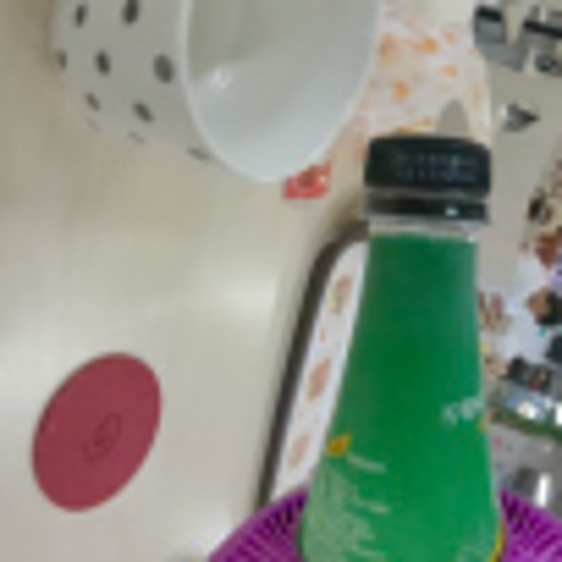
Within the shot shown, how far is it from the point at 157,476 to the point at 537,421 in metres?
6.795

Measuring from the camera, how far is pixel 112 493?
9.47 inches

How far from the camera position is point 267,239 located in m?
0.302

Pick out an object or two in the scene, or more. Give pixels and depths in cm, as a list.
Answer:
- round red coaster (101, 427): 22.1 cm
- green plastic bottle (410, 399): 8.3 cm

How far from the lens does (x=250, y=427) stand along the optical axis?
0.376 m

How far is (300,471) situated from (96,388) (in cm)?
33.8

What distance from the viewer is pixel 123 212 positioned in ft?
0.640

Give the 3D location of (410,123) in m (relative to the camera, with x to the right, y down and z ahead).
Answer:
(0.074, -0.096, 0.274)

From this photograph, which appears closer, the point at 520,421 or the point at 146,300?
the point at 146,300

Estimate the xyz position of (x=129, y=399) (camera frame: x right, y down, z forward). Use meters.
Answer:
(-0.081, 0.058, 0.235)

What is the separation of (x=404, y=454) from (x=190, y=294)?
0.189m

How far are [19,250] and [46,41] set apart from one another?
72mm

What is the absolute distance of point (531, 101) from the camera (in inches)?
24.50

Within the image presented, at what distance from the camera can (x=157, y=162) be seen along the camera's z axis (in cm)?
20.0

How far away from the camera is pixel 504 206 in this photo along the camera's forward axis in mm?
680

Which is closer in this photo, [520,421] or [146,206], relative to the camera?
[146,206]

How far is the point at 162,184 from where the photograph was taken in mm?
208

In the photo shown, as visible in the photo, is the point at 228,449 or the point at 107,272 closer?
the point at 107,272
